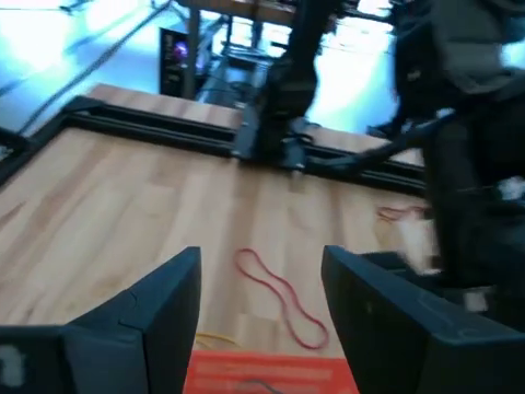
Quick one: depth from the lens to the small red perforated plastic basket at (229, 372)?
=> 12.1 inches.
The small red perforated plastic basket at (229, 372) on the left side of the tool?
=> Yes.
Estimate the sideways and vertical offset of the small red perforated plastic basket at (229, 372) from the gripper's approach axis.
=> Left: 0.6 inches / down: 7.5 inches.
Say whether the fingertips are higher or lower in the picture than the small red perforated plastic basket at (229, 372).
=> Higher.
